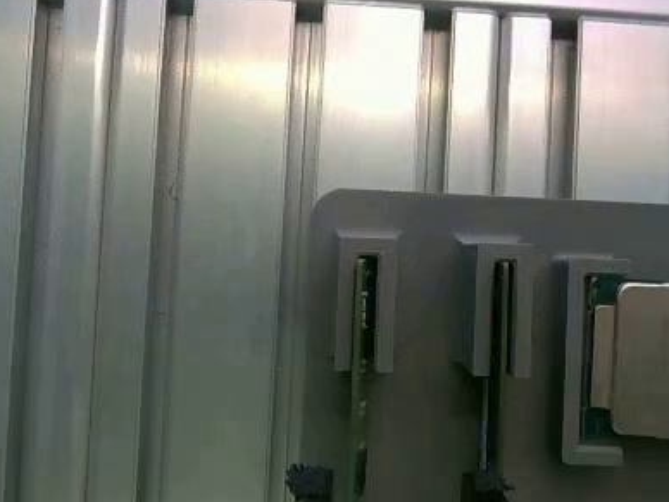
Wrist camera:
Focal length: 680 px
Pixel x=214, y=254 lies at roughly 208 millimeters from the camera.
The camera sees pixel x=19, y=349 at a depth of 209 millimeters.
Pixel x=611, y=302 lies at a distance from pixel x=214, y=254 of about 117 millimeters.
Pixel x=611, y=302 has a depth from the camera of 188 millimeters.
From the lens, pixel x=323, y=342 is about 203 millimeters away.
